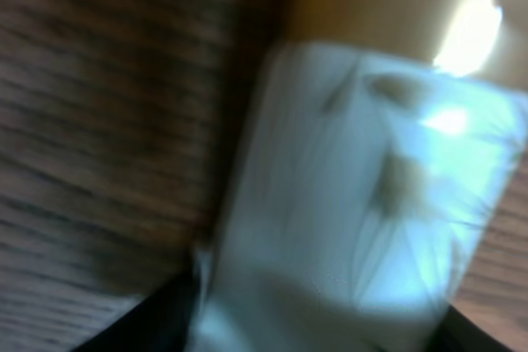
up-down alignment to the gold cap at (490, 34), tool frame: 66 millimeters up
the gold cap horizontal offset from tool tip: 62 millimeters to the right
